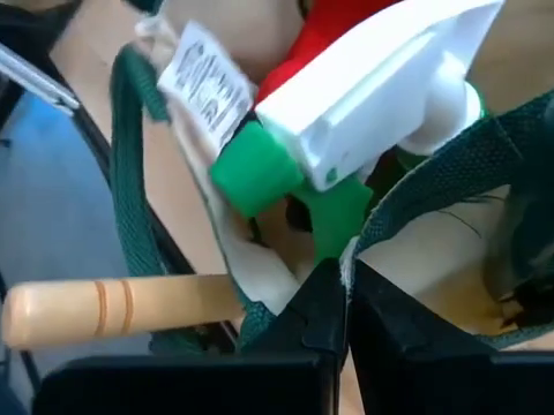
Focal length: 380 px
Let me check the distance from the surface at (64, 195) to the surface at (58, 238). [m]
0.207 m.
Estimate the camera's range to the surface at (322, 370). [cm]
3.5 cm.
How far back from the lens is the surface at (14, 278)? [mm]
2034 mm.
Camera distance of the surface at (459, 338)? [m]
0.059 m.
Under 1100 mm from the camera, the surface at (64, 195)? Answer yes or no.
No.
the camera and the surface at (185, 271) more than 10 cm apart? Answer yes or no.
Yes.
